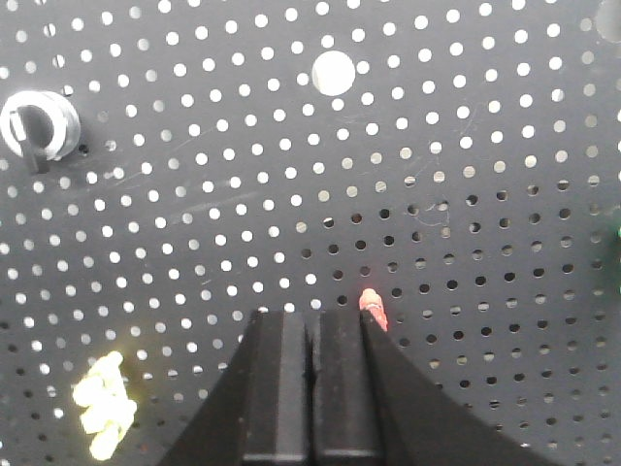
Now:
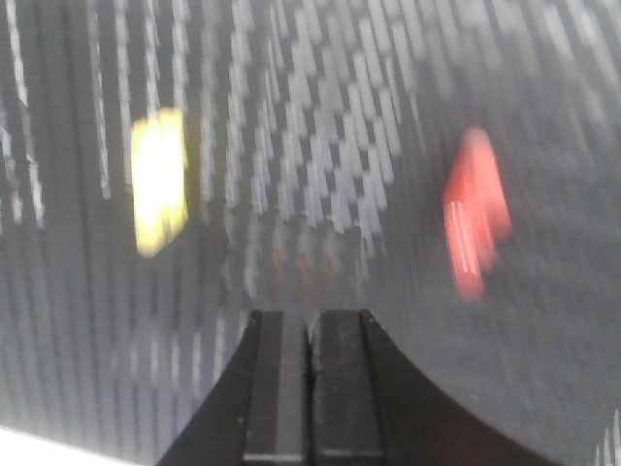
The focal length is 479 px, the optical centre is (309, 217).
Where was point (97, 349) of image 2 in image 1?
out of view
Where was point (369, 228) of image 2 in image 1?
hidden
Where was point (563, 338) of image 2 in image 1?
[520, 414]
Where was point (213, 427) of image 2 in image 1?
on the gripper
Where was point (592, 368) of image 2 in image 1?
[559, 432]
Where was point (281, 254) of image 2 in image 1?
hidden
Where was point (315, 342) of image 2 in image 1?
on the gripper
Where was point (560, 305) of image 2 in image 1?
[503, 385]
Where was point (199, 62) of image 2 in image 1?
[116, 287]
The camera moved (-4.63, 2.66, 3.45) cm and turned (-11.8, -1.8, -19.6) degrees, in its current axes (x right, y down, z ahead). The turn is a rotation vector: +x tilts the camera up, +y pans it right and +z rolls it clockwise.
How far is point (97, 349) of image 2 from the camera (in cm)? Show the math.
Match in image 1: out of view, so can't triangulate
Estimated depth ~ 36.8 cm
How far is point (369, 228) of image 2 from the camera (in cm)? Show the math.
Match in image 1: hidden, so can't triangulate
Estimated depth ~ 28.2 cm
